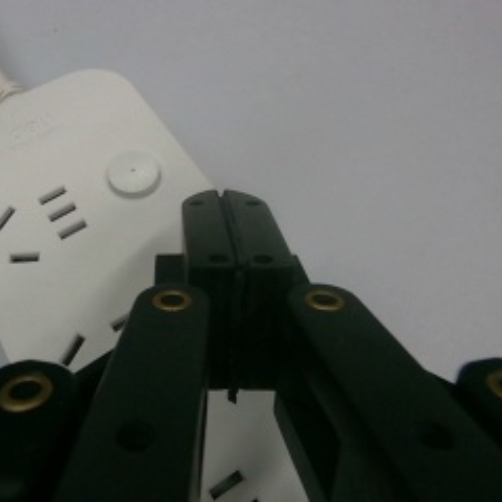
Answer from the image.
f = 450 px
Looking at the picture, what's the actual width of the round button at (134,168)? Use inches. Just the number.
0.6
